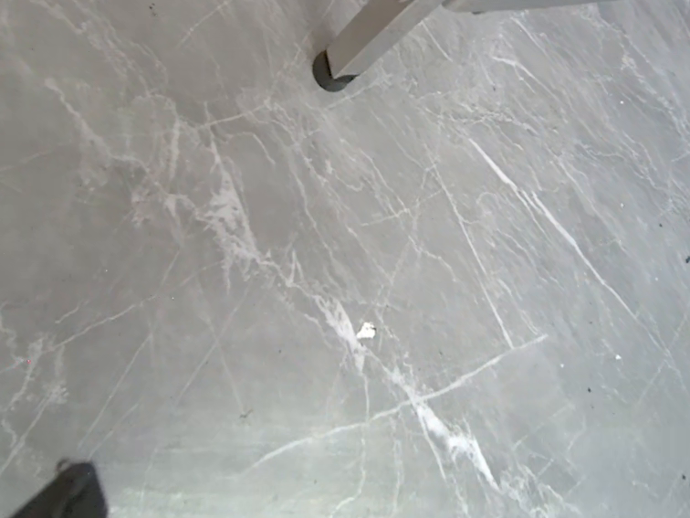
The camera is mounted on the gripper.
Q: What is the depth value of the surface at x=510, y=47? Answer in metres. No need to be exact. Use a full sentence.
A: Relative to the camera, the surface at x=510, y=47 sits at a depth of 0.28 m.
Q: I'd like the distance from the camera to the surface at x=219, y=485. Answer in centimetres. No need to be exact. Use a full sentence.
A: From the lens, the surface at x=219, y=485 is about 22 cm away.
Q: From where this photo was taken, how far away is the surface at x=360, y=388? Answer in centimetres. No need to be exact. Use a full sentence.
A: The z-distance from the camera to the surface at x=360, y=388 is 24 cm.
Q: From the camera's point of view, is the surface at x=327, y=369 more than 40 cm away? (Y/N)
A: N
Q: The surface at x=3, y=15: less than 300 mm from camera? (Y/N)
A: Y
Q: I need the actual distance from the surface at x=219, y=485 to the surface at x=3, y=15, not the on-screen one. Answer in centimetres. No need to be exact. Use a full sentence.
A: The distance of the surface at x=219, y=485 from the surface at x=3, y=15 is about 16 cm.
